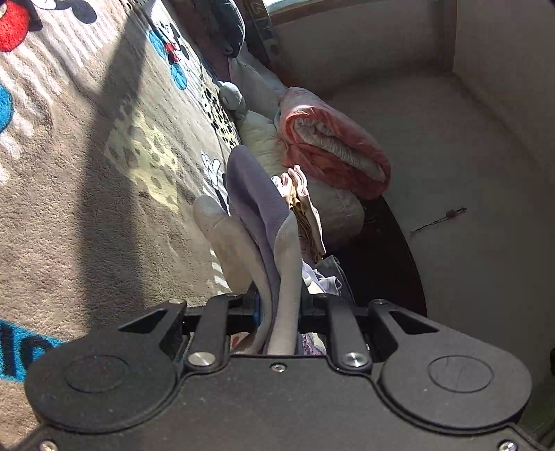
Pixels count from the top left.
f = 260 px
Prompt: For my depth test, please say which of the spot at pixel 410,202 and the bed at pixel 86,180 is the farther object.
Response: the spot at pixel 410,202

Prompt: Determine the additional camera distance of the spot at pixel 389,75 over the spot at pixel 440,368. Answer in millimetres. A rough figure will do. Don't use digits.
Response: one thousand seven hundred eighty-seven millimetres

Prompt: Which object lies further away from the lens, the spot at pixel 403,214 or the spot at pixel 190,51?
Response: the spot at pixel 403,214

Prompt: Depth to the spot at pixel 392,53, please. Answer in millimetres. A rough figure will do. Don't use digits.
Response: one thousand six hundred seventy-four millimetres

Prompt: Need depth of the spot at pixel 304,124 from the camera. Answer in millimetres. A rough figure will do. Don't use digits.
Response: nine hundred sixty-two millimetres

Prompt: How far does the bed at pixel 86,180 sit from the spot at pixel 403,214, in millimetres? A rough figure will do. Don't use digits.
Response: one thousand four hundred forty-three millimetres

